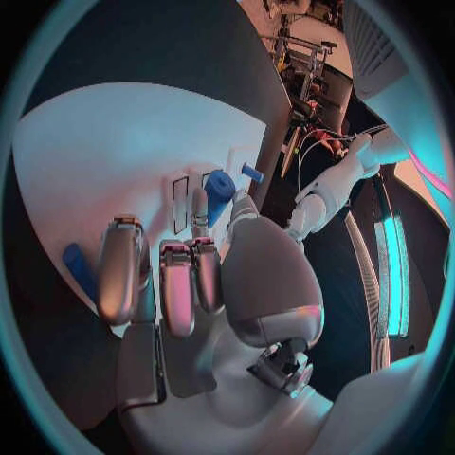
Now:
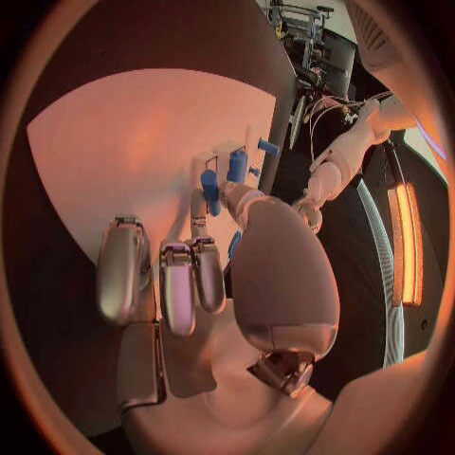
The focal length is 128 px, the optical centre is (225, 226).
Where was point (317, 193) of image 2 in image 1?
[300, 225]
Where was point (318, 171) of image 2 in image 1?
[302, 202]
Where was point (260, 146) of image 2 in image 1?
[244, 171]
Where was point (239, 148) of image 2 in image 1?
[215, 171]
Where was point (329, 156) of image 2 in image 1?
[315, 189]
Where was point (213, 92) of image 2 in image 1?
[190, 110]
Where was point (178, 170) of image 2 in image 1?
[145, 186]
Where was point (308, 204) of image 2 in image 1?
[291, 234]
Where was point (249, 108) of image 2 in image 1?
[234, 131]
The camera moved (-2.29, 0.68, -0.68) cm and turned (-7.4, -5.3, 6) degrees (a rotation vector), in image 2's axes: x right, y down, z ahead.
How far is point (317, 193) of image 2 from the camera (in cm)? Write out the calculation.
In image 1: (300, 225)
Lens distortion: too large to triangulate
Depth by eye: about 31.1 cm
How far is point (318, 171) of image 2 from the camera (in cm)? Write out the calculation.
In image 1: (302, 202)
Lens distortion: too large to triangulate
Depth by eye: about 31.4 cm
